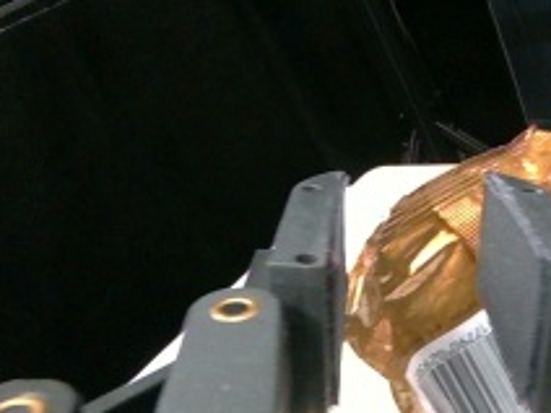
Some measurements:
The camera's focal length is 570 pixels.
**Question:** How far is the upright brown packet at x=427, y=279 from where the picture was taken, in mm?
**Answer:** 127 millimeters

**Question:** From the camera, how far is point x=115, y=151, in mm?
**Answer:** 1187 millimeters

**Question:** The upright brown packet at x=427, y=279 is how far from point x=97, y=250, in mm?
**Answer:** 1141 millimeters

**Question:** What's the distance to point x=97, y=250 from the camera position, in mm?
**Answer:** 1200 millimeters

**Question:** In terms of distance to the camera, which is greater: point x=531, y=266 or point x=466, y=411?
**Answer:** Point x=466, y=411

